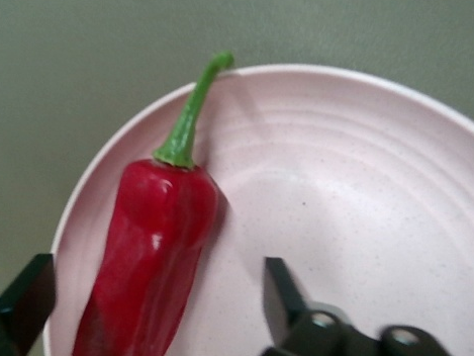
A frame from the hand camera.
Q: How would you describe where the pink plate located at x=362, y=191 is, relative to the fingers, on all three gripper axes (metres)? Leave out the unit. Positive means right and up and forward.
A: [0.080, 0.041, -0.009]
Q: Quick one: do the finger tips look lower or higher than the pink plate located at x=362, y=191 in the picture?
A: lower
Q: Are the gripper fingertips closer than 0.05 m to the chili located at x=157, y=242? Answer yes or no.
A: yes
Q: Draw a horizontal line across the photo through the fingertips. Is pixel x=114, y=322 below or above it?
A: below
